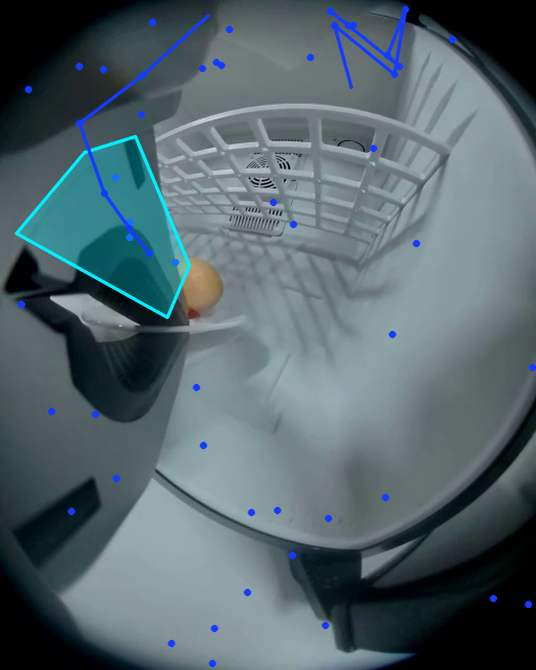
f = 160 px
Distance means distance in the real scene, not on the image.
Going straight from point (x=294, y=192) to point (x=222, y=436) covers 196 millimeters.
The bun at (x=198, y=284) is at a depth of 129 millimeters.
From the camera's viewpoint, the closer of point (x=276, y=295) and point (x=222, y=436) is point (x=222, y=436).
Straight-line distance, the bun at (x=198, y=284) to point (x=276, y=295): 125 millimeters.
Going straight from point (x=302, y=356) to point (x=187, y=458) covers 166 millimeters.
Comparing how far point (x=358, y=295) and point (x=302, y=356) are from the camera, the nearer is point (x=358, y=295).
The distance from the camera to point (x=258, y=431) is 73 millimeters.
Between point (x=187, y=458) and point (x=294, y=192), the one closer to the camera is point (x=187, y=458).
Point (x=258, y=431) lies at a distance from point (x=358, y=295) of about 160 millimeters.
